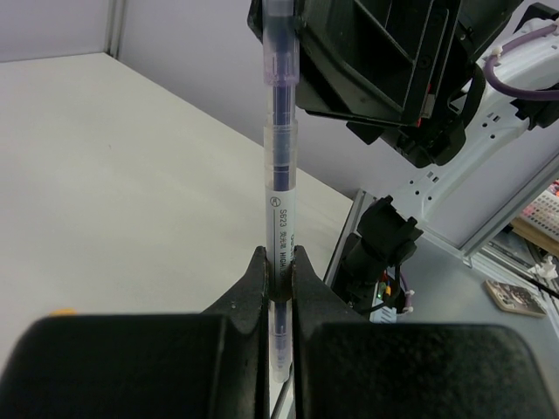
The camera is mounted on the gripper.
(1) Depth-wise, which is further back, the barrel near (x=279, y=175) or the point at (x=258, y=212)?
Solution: The point at (x=258, y=212)
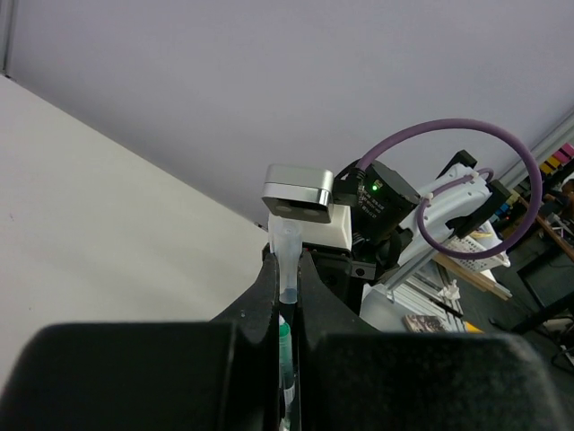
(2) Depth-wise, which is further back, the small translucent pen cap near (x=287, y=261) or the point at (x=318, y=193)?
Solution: The point at (x=318, y=193)
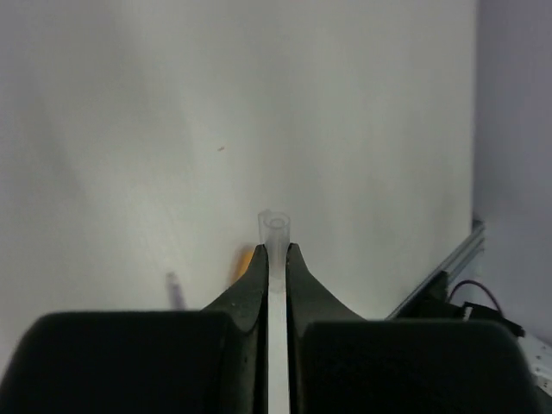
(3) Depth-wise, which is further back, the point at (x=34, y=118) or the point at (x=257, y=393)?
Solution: The point at (x=34, y=118)
